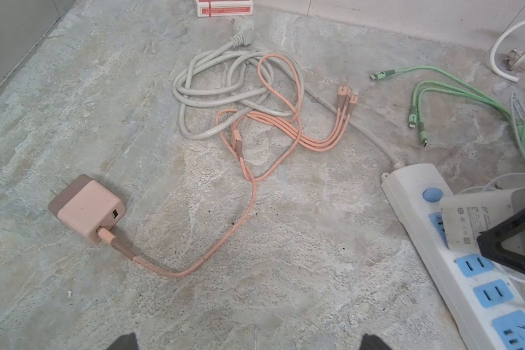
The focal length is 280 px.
Q: quick one: does the plug seen at (477, 219) move right or left to get to the pink charger seen at (86, 208)?
A: left
Q: Moving the gripper 29 centimeters ahead, are its fingertips carried past the pink charger seen at (86, 208)?
A: yes
